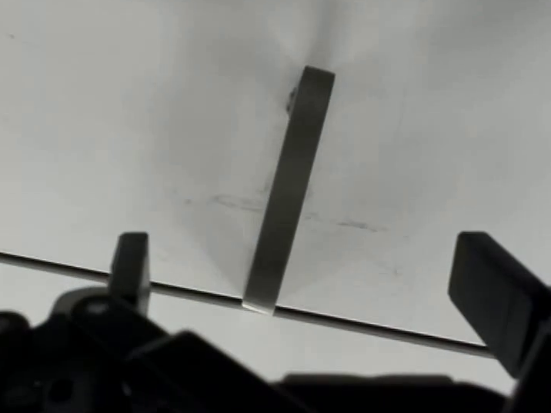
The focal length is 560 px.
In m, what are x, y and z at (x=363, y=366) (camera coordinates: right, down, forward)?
(0.035, 0.064, 0.236)

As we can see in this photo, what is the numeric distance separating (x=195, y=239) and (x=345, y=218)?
0.062 m

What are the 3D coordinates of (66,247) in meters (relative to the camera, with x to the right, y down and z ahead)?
(-0.087, 0.017, 0.225)

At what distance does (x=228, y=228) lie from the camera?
0.762ft

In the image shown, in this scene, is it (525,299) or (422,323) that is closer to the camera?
(525,299)

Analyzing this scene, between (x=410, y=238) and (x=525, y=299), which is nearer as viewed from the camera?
(x=525, y=299)

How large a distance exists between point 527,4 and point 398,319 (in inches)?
5.47

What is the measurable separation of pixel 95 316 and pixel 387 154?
6.30 inches

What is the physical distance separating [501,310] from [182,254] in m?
0.125

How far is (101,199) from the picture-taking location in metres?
0.227

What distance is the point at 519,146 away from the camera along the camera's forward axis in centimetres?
24.5

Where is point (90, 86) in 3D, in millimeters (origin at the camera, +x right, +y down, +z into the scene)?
(-77, -50, 228)

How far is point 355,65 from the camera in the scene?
23.9cm

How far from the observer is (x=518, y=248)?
9.63 inches

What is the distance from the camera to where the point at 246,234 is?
0.764ft

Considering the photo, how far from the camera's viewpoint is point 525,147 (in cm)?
24.5

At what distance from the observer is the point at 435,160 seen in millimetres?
242

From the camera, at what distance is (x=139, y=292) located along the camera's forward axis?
126 mm

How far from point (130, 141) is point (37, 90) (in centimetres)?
4.5

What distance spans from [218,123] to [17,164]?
0.086 m

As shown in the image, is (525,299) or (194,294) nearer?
(525,299)
